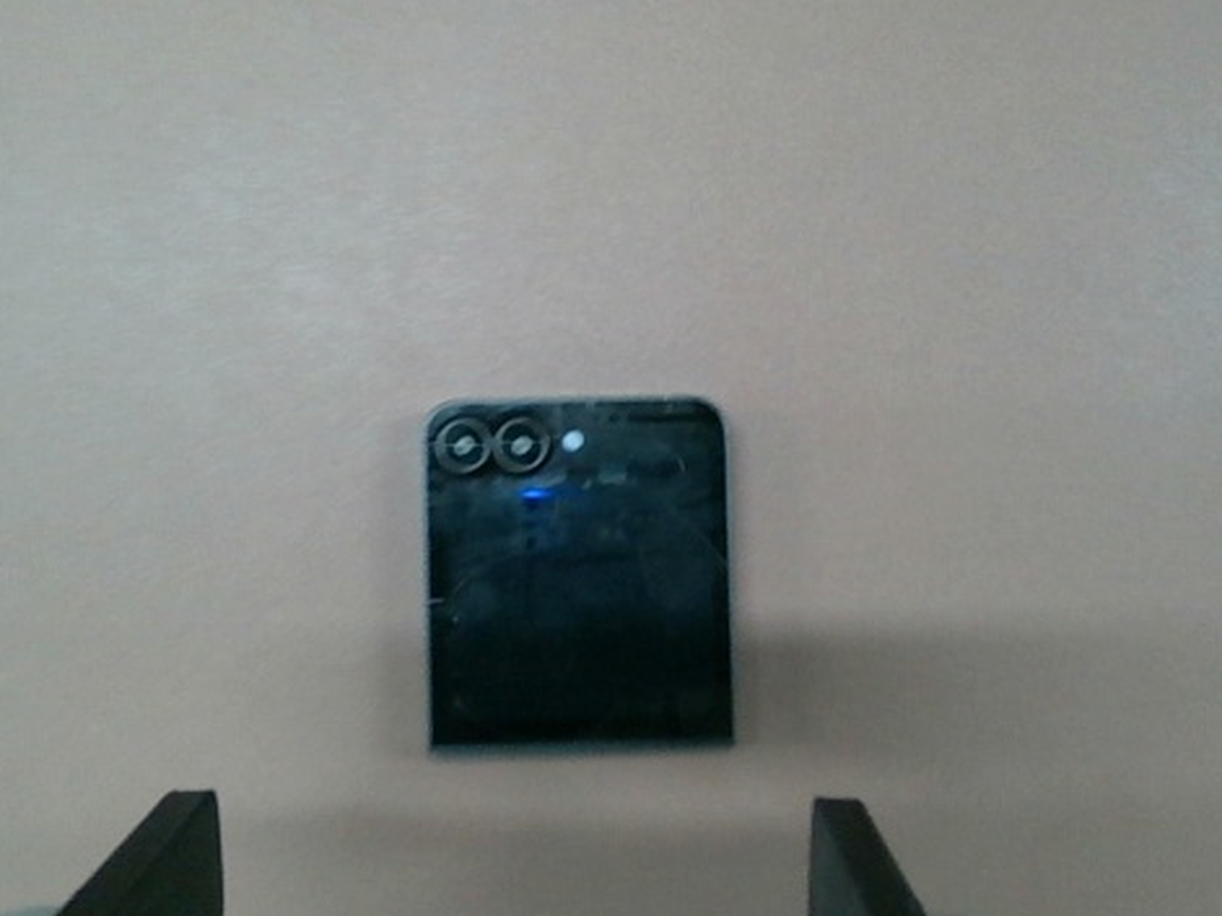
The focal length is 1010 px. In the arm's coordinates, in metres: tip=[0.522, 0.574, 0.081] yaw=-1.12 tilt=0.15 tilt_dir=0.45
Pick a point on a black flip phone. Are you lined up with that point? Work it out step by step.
Black flip phone: at (574, 507)
Where the gripper would land: (542, 719)
Error right in the image: about 0.009 m
Error up in the image: about 0.050 m
Image right, in the arm's axes = (cos(yaw), sin(yaw)) = (cos(-1.12), sin(-1.12)) = (0.436, -0.900)
Image up, in the arm's axes = (-sin(yaw), cos(yaw)) = (0.900, 0.436)
Move = error right * image right + error up * image up = 0.009 * (0.436, -0.900) + 0.050 * (0.900, 0.436) = (0.049, 0.014) m
Goal = tip + move = (0.522, 0.574) + (0.049, 0.014) = (0.571, 0.588) m
Distance to move = sqrt(0.049^2 + 0.014^2) = 0.051 m
Lined up (within 0.02 m)? 0.051 >= 0.02, so no
